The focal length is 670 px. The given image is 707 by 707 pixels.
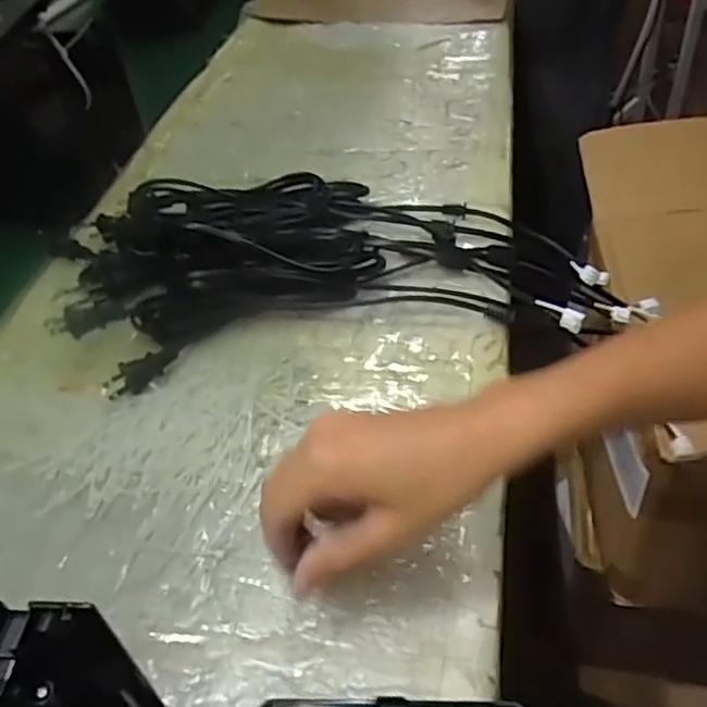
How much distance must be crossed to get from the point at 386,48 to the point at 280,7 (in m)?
0.282

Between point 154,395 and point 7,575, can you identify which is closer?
point 7,575

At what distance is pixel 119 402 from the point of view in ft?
1.582

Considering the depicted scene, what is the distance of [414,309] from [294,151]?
1.041 feet

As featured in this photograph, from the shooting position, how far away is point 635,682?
0.839 meters

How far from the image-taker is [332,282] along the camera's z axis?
1.764ft

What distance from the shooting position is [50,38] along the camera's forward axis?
0.724 m

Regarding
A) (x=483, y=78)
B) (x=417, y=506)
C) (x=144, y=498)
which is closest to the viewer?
(x=417, y=506)

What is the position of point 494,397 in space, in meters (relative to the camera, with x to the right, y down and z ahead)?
(0.069, 0.022, 0.332)

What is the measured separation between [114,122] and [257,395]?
1.595ft

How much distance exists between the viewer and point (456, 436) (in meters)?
0.314

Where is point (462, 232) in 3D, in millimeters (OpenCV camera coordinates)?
(98, -108, 600)

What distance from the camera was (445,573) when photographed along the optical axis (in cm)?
37.6

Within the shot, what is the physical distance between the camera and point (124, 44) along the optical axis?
3.802 ft

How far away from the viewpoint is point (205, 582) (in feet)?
1.257

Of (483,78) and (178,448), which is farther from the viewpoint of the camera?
(483,78)

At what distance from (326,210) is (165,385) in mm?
224

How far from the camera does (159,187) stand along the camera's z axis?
2.083 ft

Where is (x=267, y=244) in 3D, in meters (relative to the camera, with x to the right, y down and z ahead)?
(-0.069, -0.088, 0.541)

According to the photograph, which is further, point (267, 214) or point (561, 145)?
point (561, 145)

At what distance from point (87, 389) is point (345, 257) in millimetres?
222

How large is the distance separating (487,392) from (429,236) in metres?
0.282

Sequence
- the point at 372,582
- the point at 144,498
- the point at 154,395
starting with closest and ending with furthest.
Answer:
1. the point at 372,582
2. the point at 144,498
3. the point at 154,395
